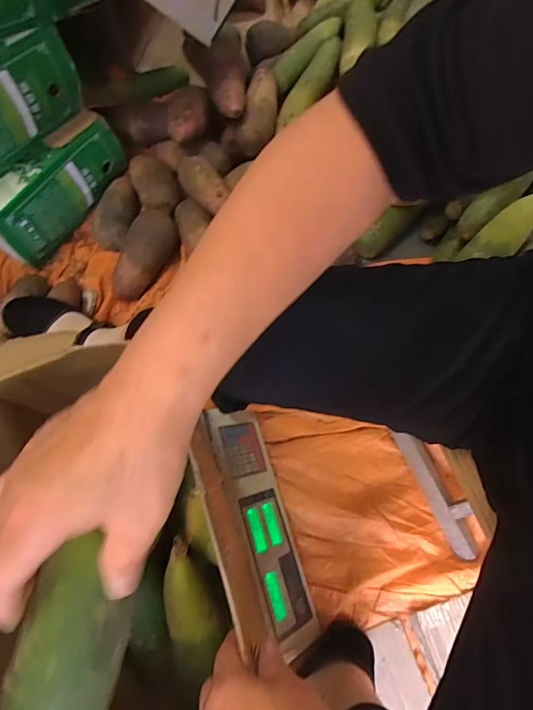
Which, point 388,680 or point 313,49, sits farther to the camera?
point 313,49

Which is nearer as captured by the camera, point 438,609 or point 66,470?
point 66,470

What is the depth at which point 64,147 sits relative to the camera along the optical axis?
673 millimetres

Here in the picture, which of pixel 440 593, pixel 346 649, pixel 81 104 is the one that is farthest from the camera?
pixel 81 104

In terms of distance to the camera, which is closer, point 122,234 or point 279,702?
point 279,702

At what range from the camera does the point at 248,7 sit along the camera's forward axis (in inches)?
36.35

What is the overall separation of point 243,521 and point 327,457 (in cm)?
17.0

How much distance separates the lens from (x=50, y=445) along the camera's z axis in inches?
7.39

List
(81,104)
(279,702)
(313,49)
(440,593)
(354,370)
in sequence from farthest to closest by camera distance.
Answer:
1. (313,49)
2. (81,104)
3. (440,593)
4. (354,370)
5. (279,702)

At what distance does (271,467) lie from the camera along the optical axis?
2.123 feet

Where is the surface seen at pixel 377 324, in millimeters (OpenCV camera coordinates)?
(97, -26, 365)

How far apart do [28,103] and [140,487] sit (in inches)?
26.05

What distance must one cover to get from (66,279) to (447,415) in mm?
659

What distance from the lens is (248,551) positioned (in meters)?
0.551

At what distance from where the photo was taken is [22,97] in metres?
0.588

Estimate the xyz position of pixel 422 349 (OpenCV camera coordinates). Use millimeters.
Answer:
(134, -5, 357)

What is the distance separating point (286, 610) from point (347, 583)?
0.334 ft

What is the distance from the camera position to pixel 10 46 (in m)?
0.547

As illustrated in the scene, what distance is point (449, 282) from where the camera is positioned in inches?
13.91

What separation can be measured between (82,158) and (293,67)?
42.1cm

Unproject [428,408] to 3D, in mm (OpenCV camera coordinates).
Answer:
(142, 47, 365)

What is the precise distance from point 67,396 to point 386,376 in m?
0.287

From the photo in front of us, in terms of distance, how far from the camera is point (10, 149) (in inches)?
24.47
